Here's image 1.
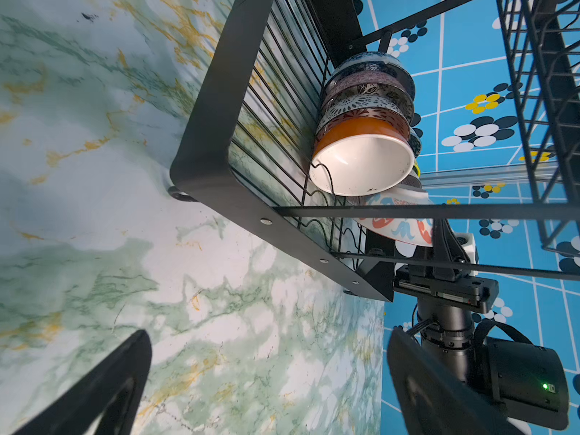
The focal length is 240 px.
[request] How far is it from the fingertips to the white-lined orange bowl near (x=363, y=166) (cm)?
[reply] 28.9
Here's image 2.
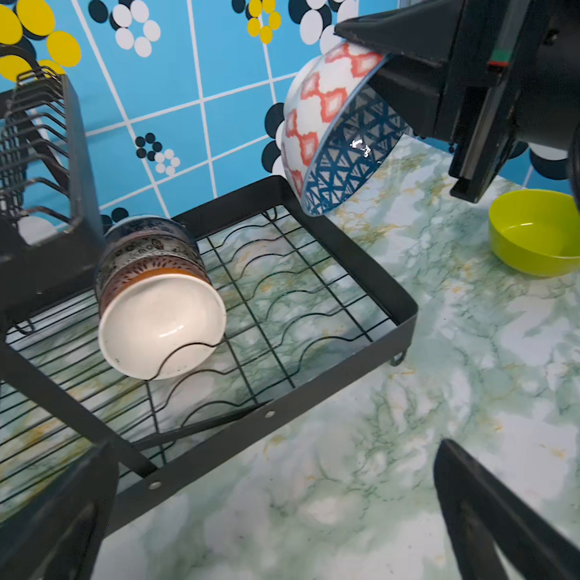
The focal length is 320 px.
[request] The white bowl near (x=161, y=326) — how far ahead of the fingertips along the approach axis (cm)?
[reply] 23.4
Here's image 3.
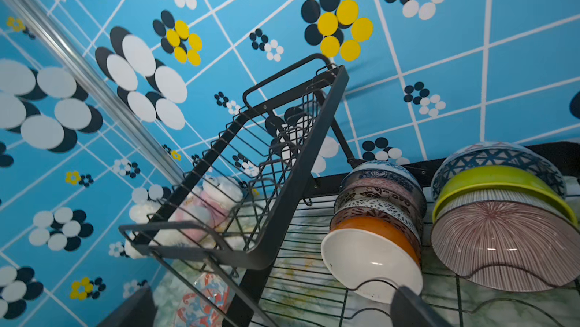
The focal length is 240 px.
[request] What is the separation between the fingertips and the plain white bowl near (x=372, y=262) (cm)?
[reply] 29.1
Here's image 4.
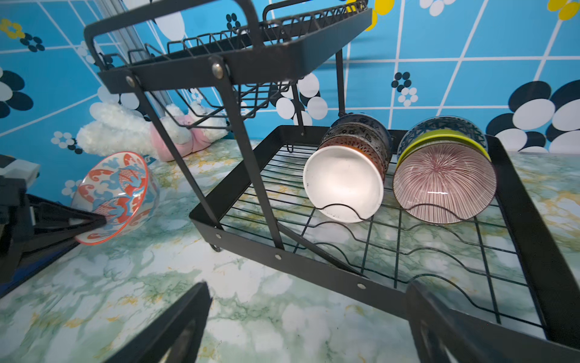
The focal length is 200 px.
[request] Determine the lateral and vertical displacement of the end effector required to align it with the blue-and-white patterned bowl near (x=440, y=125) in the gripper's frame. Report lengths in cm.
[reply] 19.5 right / 2.2 up
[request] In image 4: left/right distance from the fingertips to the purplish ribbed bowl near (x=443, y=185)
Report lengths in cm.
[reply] 20.1 right
